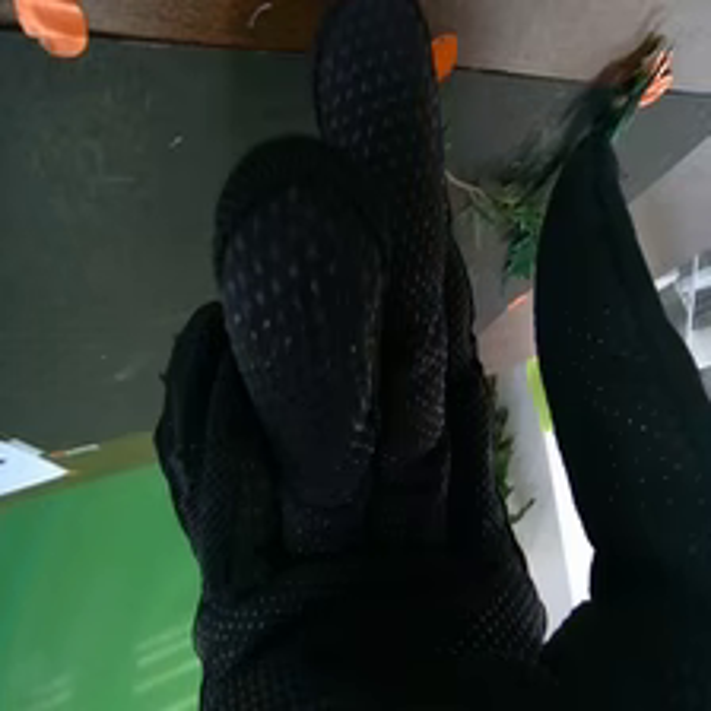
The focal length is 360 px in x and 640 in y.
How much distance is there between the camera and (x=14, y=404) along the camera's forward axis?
227 mm

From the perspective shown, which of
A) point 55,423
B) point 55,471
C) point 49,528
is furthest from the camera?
point 49,528

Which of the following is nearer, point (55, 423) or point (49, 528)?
point (55, 423)

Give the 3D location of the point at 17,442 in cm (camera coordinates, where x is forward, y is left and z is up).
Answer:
(27.3, 26.2, -3.9)

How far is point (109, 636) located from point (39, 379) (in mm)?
1139

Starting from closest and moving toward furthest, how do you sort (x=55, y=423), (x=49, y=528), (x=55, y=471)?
(x=55, y=423)
(x=55, y=471)
(x=49, y=528)

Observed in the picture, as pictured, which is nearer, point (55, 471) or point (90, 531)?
point (55, 471)

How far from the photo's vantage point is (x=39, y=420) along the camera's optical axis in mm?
256

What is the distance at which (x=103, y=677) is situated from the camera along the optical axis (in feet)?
3.48

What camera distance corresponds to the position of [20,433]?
0.26 metres

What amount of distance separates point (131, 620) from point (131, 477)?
0.25 metres

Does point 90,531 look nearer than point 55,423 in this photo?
No

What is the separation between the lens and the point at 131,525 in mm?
1145

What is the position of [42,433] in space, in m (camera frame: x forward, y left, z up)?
(0.275, 0.244, -0.035)

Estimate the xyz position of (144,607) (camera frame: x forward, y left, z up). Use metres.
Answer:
(1.124, 0.678, -0.453)

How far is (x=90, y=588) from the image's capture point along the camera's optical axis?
3.553ft

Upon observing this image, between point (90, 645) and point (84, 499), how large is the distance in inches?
9.70

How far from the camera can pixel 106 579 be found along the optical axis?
1102 millimetres

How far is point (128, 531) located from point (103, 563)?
81mm

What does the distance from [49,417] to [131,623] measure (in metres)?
1.07

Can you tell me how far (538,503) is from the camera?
2.89 meters

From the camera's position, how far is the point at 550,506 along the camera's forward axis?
111.99 inches

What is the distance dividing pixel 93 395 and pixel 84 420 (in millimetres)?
41
